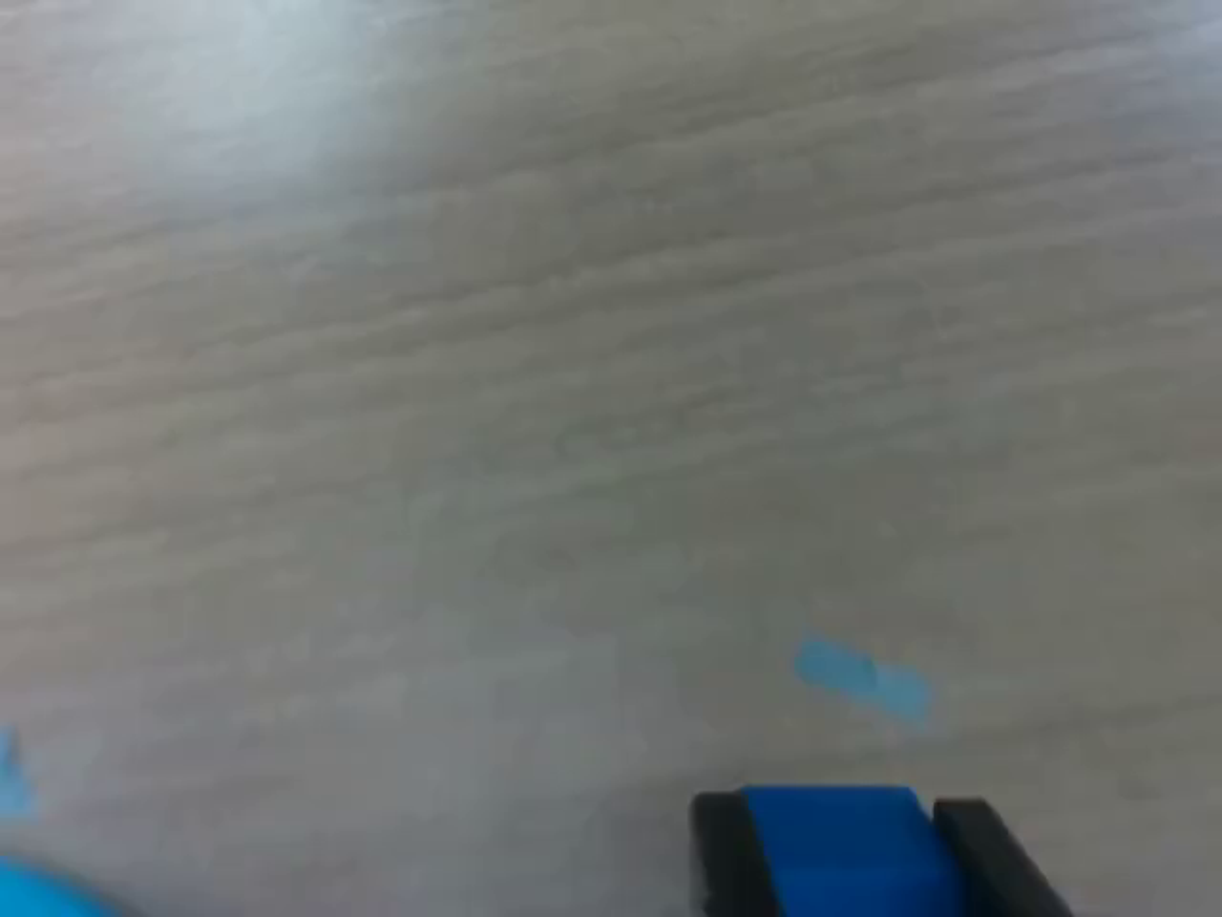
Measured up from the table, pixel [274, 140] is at 0.0 inches.
